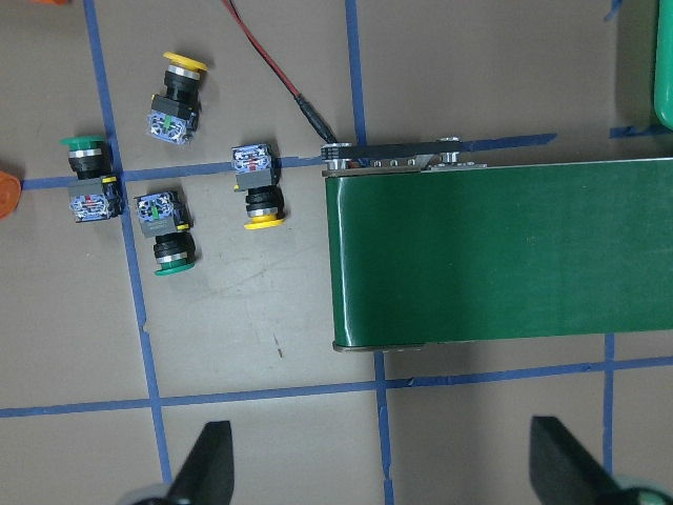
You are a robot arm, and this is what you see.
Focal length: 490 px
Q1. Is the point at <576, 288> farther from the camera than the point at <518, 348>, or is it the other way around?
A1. The point at <518, 348>.

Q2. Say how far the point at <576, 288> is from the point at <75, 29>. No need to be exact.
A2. 51cm.

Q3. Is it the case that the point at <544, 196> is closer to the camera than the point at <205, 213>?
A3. Yes.

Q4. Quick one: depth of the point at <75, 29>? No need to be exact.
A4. 45cm.

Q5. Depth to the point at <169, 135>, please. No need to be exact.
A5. 45cm.

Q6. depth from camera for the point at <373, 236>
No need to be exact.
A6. 42cm.

